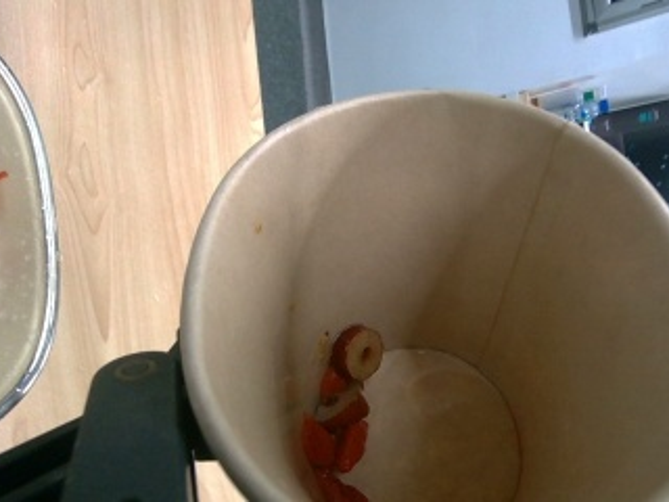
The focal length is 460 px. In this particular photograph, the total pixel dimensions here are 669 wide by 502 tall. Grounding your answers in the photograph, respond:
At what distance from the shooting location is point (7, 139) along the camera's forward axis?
17.1cm

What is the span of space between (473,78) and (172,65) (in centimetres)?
116.5

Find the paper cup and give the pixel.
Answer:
[456,304]

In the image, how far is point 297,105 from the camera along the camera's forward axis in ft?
5.133

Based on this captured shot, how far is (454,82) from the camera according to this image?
1376 millimetres

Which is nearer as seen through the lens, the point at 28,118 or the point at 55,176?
the point at 28,118

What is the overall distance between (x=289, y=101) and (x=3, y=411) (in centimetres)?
148.3

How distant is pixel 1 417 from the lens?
15.2cm

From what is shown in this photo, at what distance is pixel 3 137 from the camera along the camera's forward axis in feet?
0.560

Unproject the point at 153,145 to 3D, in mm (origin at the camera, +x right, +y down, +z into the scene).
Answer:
(-140, -82, 367)

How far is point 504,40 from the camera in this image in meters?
1.284

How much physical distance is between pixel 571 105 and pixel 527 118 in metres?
1.493

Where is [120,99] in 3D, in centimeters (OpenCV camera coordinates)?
(-15.6, -11.1, 34.7)

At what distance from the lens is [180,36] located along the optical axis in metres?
0.402

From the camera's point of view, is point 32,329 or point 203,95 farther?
point 203,95

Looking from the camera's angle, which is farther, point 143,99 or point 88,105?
point 143,99

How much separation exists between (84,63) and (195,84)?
3.83 inches

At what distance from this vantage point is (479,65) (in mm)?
1329
